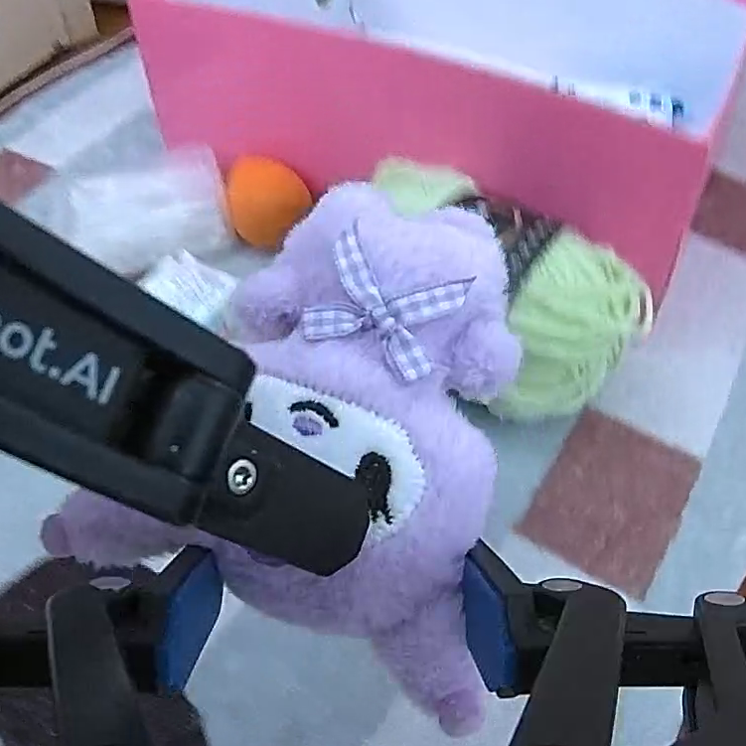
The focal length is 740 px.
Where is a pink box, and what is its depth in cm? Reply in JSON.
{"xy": [452, 18], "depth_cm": 45.2}
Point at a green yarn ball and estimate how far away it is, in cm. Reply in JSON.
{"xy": [579, 305], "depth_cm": 23.7}
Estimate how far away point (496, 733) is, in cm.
21.7
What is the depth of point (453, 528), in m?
0.128
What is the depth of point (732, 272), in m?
0.333
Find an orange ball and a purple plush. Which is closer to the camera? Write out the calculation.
Orange ball: at (265, 193), depth ≈ 33.8 cm
Purple plush: at (375, 314), depth ≈ 13.8 cm
Depths: 13.8 < 33.8
Answer: purple plush
